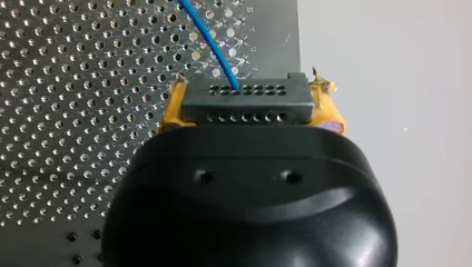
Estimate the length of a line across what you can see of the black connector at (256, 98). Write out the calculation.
Actual size ≈ 4.6 cm
Endpoints: (184, 98), (312, 98)
Size in the image = 312 − 184 = 128 px
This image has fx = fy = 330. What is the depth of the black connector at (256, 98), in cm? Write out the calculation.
Distance from the camera = focal length × actual size ÷ size in the image = 330 × 4.6 ÷ 128 = 11.9 cm
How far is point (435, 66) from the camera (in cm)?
37.5
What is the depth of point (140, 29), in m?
0.355
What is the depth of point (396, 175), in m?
0.406
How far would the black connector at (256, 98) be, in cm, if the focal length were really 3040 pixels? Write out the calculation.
Distance from the camera = focal length × actual size ÷ size in the image = 3040 × 4.6 ÷ 128 = 109.2 cm
